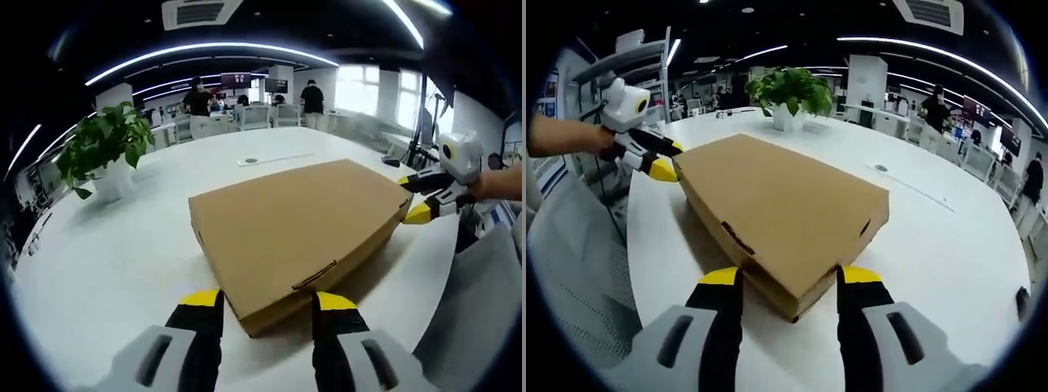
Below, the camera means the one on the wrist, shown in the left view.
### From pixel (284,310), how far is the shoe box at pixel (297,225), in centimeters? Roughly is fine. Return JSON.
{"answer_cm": 7}

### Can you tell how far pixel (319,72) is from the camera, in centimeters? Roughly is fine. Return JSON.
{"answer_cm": 405}

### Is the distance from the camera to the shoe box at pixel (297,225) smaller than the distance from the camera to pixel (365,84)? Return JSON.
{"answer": true}

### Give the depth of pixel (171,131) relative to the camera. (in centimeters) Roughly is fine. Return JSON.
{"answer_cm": 253}

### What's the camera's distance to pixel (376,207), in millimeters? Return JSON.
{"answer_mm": 162}

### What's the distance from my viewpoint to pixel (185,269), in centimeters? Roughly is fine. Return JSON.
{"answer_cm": 22}

